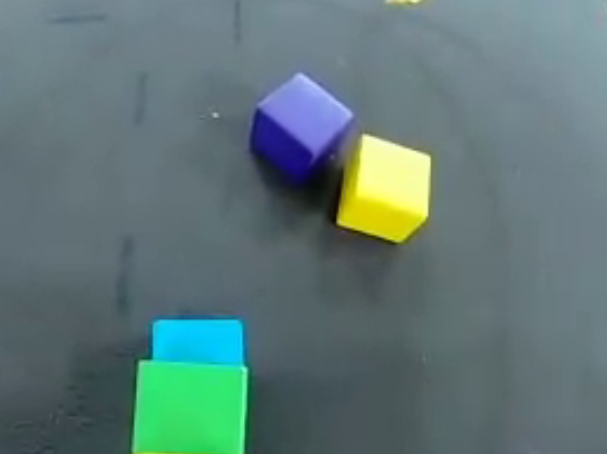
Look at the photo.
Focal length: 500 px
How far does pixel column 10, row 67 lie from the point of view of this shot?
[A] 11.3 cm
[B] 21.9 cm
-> B
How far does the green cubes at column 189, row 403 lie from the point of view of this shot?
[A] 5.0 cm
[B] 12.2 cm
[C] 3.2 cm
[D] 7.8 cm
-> B
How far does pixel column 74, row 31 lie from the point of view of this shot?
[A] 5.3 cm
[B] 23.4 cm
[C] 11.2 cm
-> B
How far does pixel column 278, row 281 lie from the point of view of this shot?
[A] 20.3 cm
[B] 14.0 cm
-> A
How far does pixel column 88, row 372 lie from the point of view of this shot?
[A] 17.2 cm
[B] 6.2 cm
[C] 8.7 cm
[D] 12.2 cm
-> A
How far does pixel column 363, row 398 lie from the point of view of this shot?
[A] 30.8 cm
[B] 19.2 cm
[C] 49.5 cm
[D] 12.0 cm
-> B
